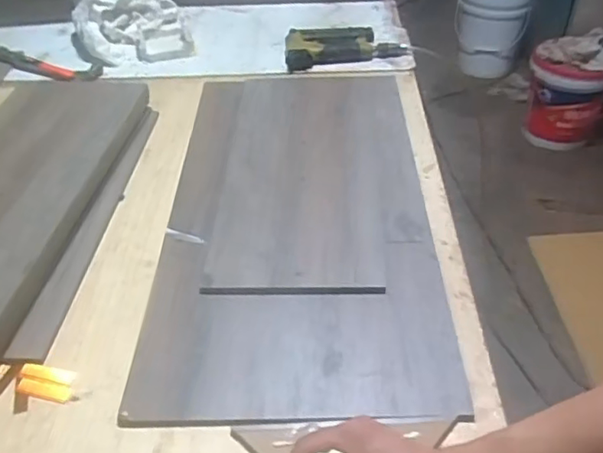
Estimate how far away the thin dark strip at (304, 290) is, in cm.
73.0
